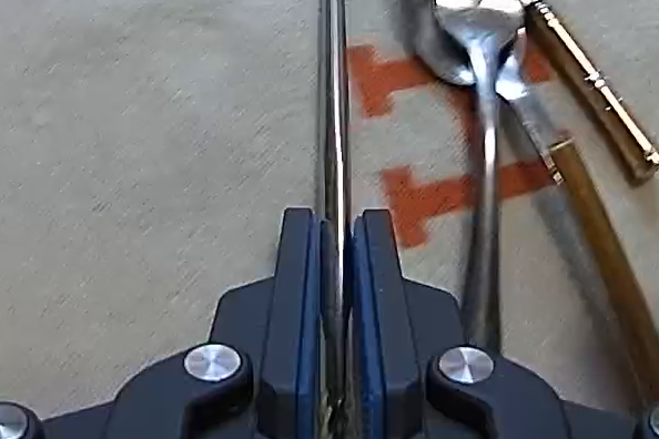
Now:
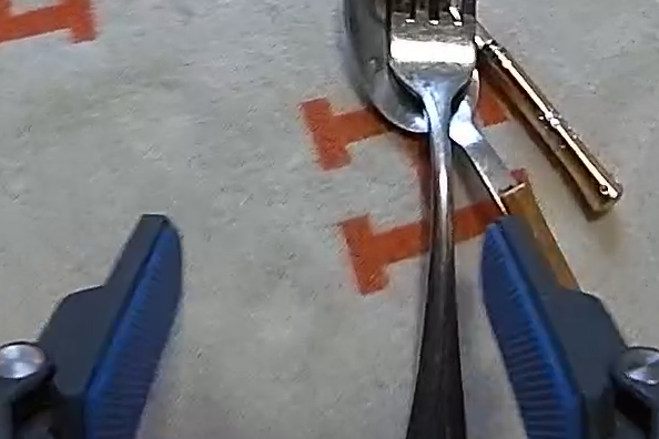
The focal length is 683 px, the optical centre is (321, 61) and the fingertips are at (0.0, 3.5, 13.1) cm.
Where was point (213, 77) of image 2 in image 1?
[253, 17]
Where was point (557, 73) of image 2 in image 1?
[602, 38]
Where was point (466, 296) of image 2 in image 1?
[507, 257]
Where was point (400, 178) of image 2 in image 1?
[444, 130]
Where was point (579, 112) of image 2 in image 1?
[623, 78]
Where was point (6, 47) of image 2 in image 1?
out of view
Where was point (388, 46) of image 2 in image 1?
out of view
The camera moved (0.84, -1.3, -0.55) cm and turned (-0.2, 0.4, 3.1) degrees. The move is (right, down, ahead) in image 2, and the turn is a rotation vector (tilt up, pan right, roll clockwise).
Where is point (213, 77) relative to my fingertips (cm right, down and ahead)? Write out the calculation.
In image 1: (253, 17)
Lens distortion: small
Without the rotation = (253, 17) rotated by (0.2, -0.4, -3.1) degrees = (246, 18)
Disparity in y = 18 - 77 = -59 px
Pixels from centre = 18 - 61 = -43 px
Depth = (focal length * move down - pixels from centre * move ahead) / disparity = (683 * (-1.3) - (-43) * (-0.55)) / (-59) = (-887.9 - 23.65) / (-59) = -911.55 / (-59) = 15.4 cm
Right of the camera = (x - centre x) * depth / focal length = (213 - 321) * 15.4 / 683 = -2.4 cm
Down from the camera = (y - centre y) * depth / focal length = (77 - 61) * 15.4 / 683 = 0.4 cm
Offset = (right, down, depth) - fingertips = (-2.4, 0.4, 15.4) - (0.0, 3.5, 13.1) = (-2.4, -3.1, 2.3) cm
If I closed now, would that point be between the fingertips? no
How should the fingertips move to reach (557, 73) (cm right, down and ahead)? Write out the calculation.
In image 1: (602, 38)
Lens distortion: large, but it has little effect on this depth
Without the rotation = (602, 38) rotated by (0.2, -0.4, -3.1) degrees = (595, 21)
Disparity in y = 21 - 73 = -52 px
Pixels from centre = 21 - 61 = -40 px
Depth = (focal length * move down - pixels from centre * move ahead) / disparity = (683 * (-1.3) - (-40) * (-0.55)) / (-52) = (-887.9 - 22) / (-52) = -909.9 / (-52) = 17.5 cm
Right of the camera ~ 6.3 cm
Down from the camera ~ 0.3 cm
Offset = (right, down, depth) - fingertips = (6.3, 0.3, 17.5) - (0.0, 3.5, 13.1) = (6.3, -3.2, 4.4) cm
If I closed now, would that point be between the fingertips? no
